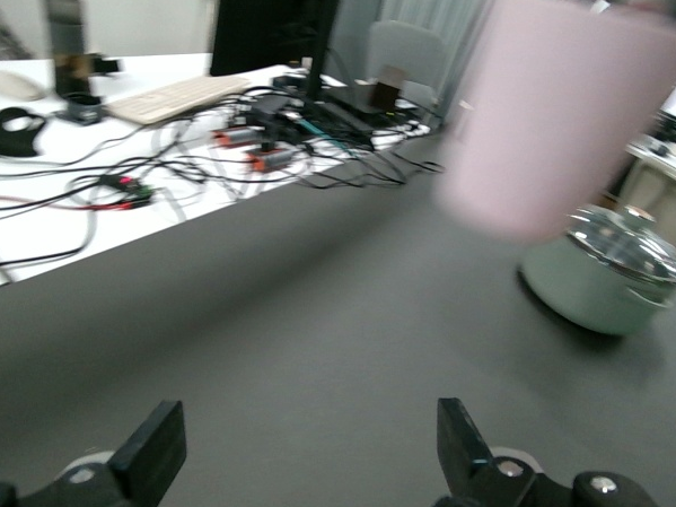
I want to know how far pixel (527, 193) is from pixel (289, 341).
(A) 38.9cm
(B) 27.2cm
(A) 38.9cm
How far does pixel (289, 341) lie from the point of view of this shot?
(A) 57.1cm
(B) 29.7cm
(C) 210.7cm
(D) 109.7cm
(A) 57.1cm
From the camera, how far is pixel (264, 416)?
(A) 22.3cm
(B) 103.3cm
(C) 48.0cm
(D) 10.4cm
(C) 48.0cm
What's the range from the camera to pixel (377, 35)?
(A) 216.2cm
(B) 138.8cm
(A) 216.2cm
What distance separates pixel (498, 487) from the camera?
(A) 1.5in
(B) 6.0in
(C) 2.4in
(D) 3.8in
(D) 3.8in
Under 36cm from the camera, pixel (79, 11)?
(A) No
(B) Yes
(A) No
